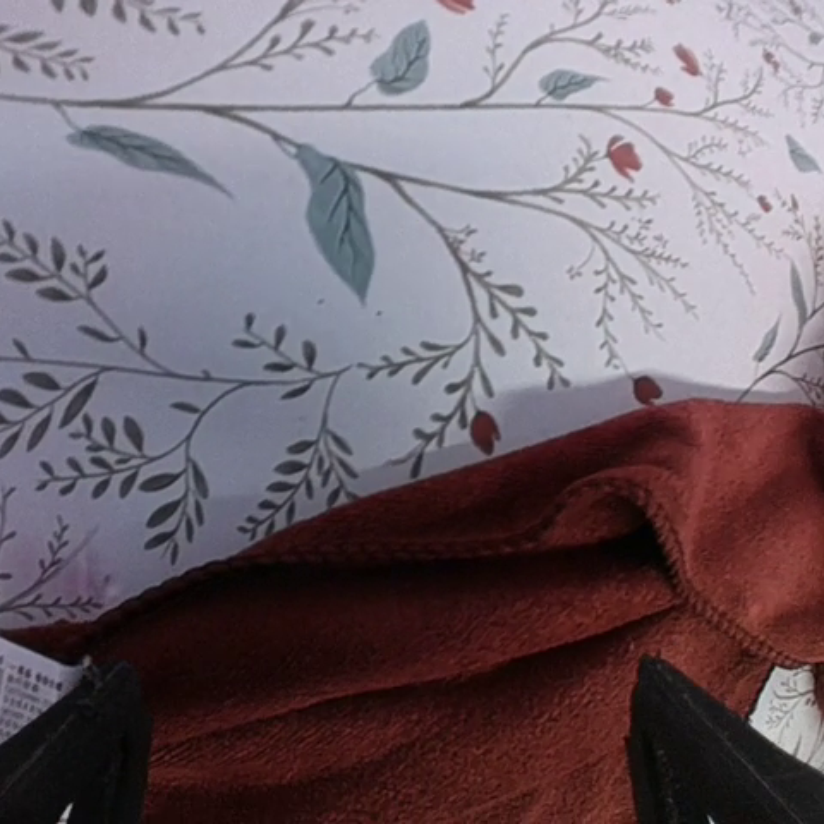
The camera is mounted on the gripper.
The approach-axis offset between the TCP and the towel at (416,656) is 1.8 cm.
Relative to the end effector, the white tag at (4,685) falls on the left.
